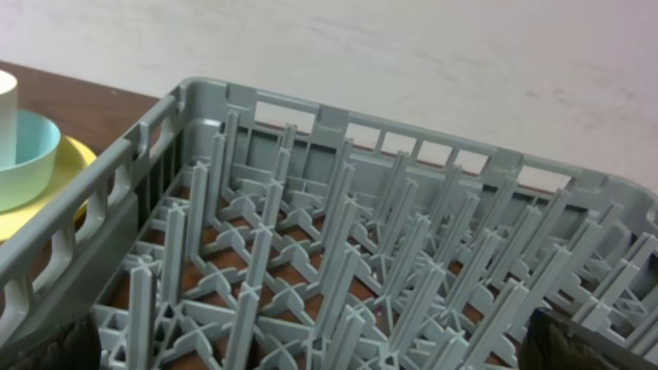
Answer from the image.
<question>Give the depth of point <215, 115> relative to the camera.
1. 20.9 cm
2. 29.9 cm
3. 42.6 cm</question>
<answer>3. 42.6 cm</answer>
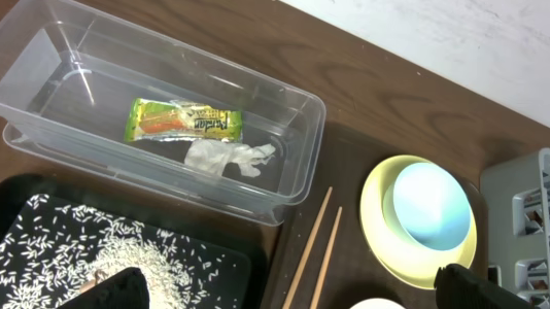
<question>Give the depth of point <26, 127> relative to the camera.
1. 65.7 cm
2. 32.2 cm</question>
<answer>2. 32.2 cm</answer>
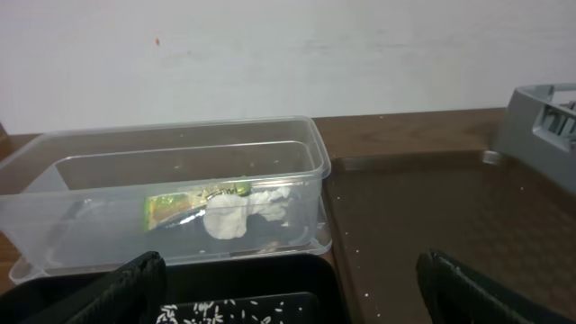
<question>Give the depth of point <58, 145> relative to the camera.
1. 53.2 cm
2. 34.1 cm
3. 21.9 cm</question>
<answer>2. 34.1 cm</answer>
